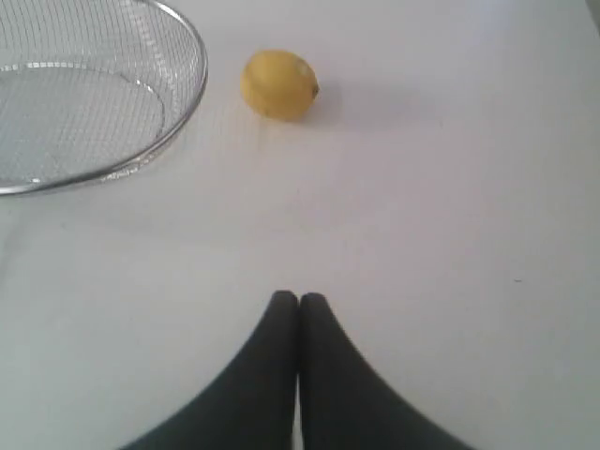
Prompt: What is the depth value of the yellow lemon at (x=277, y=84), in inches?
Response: 14.9 inches

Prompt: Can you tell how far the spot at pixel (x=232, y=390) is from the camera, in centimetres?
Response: 7.3 centimetres

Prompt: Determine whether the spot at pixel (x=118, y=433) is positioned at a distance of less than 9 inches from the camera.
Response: No

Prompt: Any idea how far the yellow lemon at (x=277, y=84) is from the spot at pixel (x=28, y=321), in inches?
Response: 10.0 inches

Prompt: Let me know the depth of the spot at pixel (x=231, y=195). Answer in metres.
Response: 0.371 metres

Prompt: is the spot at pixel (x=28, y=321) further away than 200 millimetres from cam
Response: Yes

